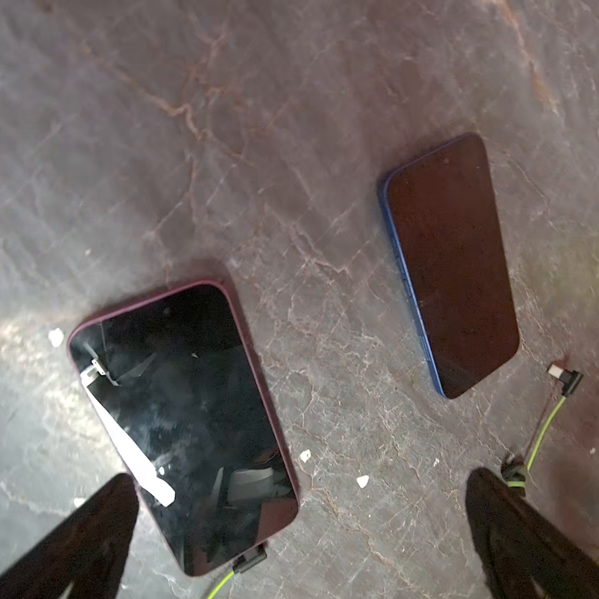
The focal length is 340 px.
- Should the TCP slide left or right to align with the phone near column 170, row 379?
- left
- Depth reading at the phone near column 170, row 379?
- 16.2 centimeters
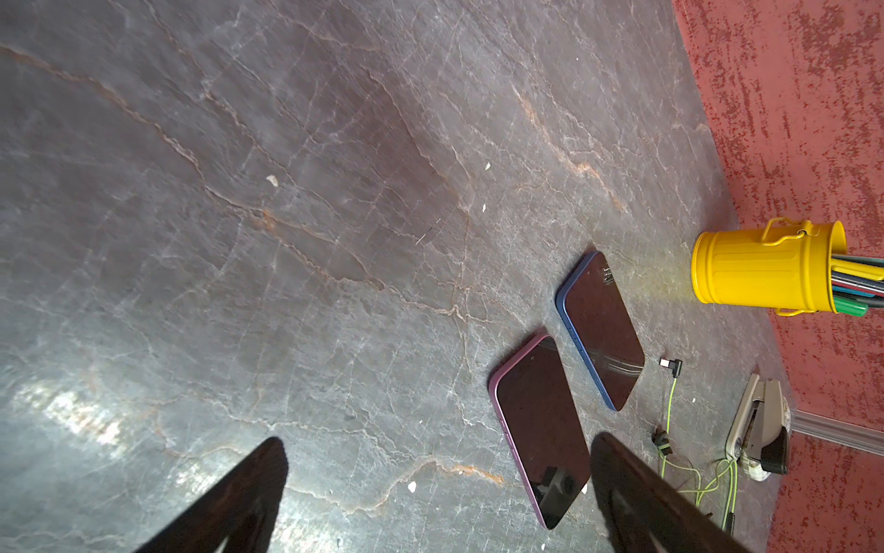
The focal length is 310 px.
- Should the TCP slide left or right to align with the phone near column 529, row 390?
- right
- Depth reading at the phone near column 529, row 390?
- 24.0 centimeters
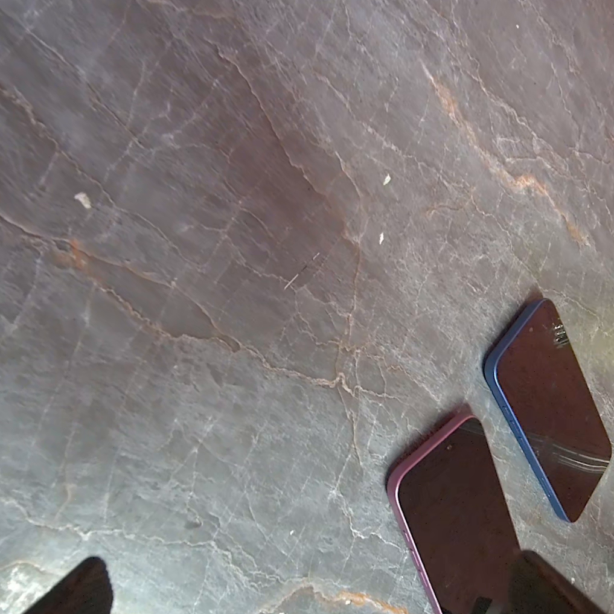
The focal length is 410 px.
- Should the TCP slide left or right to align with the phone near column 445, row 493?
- right
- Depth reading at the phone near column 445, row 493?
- 22.6 centimeters
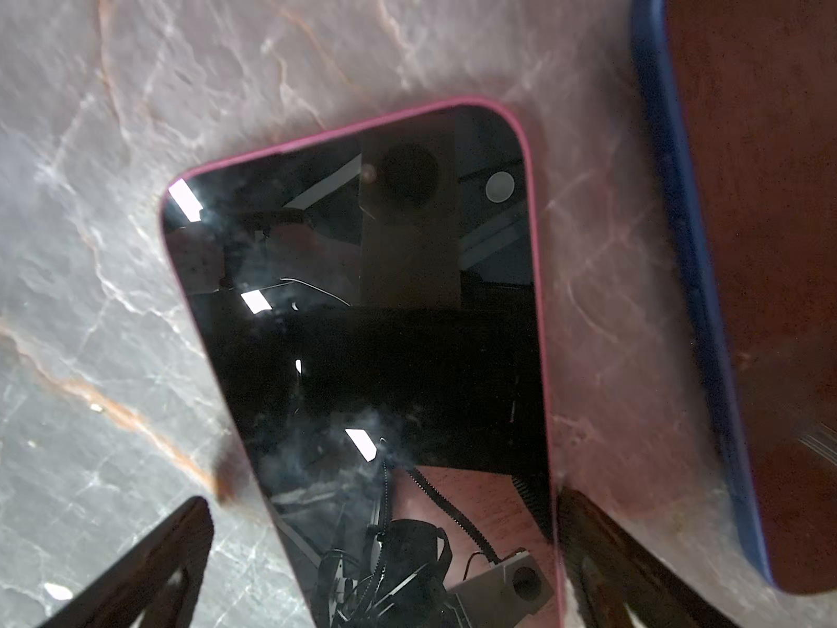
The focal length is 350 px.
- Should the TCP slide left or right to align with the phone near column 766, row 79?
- right
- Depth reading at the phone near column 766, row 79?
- 5.6 centimeters
